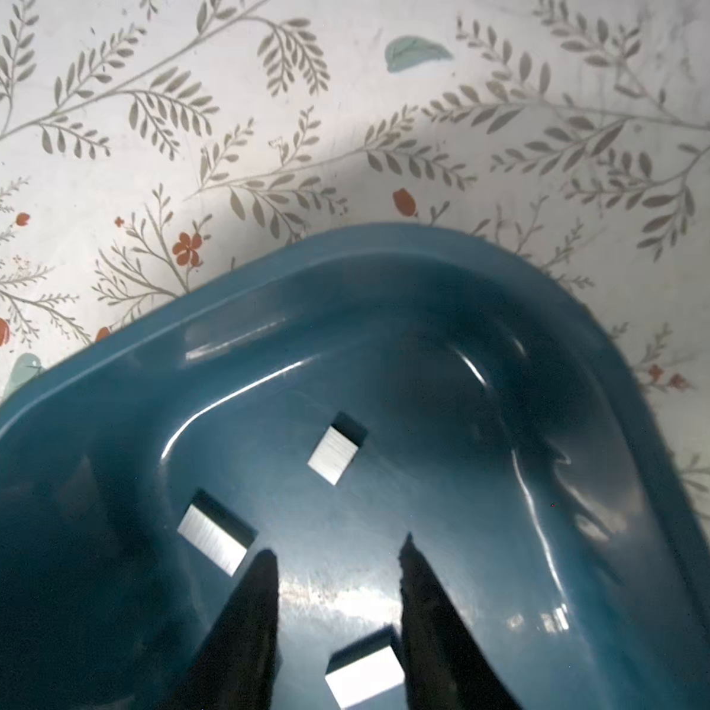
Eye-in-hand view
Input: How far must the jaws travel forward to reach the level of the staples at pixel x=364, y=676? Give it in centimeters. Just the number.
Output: 1.4
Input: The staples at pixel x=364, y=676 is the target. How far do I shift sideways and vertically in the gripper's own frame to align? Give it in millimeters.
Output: right: 10, down: 72
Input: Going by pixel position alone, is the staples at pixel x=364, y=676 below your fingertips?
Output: yes
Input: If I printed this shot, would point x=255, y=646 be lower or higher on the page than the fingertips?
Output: lower
